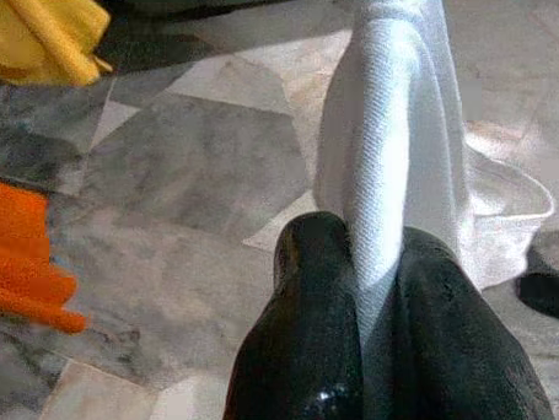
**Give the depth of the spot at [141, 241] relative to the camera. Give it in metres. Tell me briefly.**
About 1.00 m.

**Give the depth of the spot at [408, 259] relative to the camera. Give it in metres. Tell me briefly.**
About 0.07 m.

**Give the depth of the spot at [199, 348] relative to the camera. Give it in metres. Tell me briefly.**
About 0.88 m.

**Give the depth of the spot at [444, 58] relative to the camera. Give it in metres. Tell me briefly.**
About 0.11 m.

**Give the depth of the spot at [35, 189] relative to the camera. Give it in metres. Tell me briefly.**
About 1.13 m.

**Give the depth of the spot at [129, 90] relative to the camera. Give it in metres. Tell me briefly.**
About 1.17 m.

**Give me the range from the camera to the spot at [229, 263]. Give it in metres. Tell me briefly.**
0.93 m, roughly.

